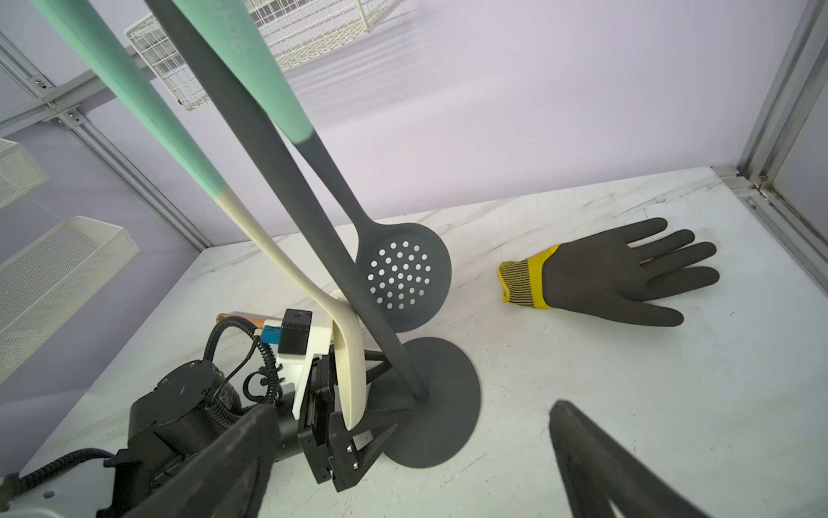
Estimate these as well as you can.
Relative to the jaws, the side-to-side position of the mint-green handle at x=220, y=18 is 7.1 cm left.
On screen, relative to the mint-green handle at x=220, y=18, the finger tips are lower.
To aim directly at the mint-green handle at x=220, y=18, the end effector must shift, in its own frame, up.
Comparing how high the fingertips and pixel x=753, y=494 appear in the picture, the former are higher.
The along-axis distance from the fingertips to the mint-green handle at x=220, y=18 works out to 6.8 cm.
